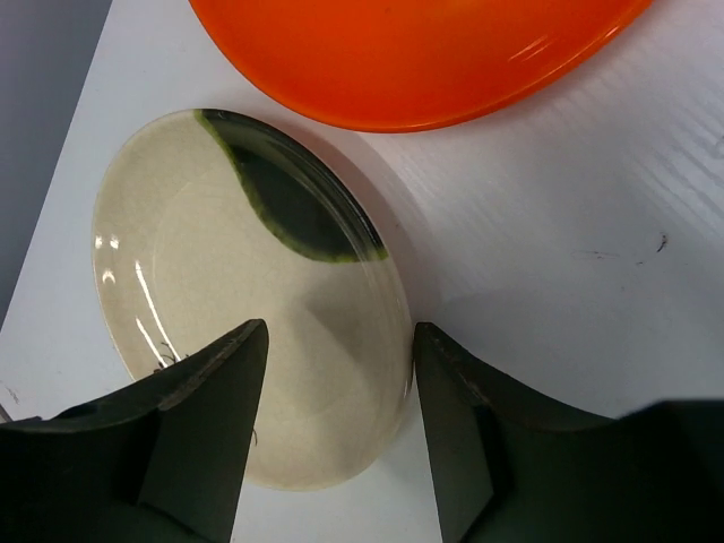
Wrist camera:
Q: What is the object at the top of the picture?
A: A glossy orange dish.
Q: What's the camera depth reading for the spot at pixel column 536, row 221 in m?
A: About 0.123 m
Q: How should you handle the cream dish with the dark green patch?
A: Grip its rim gently and keep it steady.
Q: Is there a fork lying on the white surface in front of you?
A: No, there isn't.
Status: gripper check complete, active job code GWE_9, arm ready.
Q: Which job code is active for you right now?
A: The active job code is GWE_9.
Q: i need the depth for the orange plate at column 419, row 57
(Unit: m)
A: About 0.120 m
